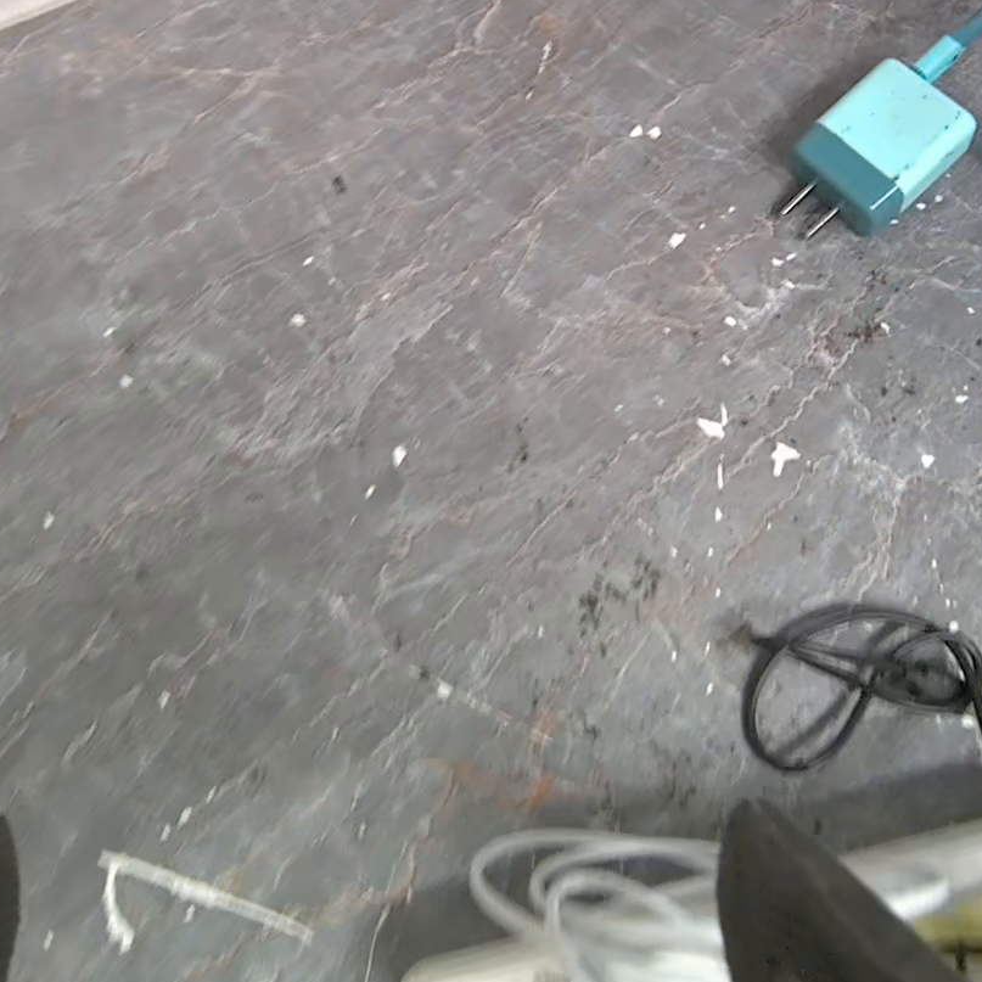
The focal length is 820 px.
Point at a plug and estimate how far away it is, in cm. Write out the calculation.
Location: (893, 134)
Edges: (828, 112), (914, 201)
Apparent size = sqrt((914 - 828)**2 + (201 - 112)**2) = 124 px
Physical size ~ 4.3 cm
Depth = focal length * physical size / apparent size = 820 * 4.3 / 124 = 28.4 cm
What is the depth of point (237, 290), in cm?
33.8
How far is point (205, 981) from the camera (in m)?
0.238
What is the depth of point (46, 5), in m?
0.430
